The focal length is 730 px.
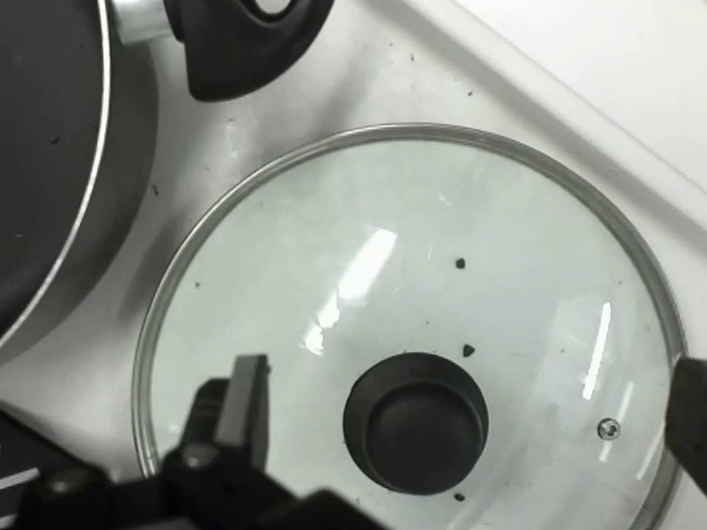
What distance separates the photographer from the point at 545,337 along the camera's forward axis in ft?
1.096

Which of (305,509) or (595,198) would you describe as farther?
(595,198)

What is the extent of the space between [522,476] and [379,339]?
93mm

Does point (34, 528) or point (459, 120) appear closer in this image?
point (34, 528)

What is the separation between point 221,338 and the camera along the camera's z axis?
1.091 feet

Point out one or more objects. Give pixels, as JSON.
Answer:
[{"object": "glass lid", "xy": [411, 317]}]

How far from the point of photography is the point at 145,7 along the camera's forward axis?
0.239m

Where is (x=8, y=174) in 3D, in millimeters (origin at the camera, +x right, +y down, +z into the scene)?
(-159, -42, 334)

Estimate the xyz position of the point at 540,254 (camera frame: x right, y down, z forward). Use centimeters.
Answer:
(8.4, -0.5, 33.2)

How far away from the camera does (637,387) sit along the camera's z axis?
13.24 inches

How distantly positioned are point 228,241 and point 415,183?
8.8 cm

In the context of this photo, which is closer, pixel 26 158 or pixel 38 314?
pixel 38 314

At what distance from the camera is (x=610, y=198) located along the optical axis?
33.8 cm

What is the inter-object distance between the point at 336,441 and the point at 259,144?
141 mm

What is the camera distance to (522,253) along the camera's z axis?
33.2 centimetres

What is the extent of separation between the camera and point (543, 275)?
33.3cm

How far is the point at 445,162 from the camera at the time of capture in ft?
1.084

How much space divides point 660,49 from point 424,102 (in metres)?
0.115
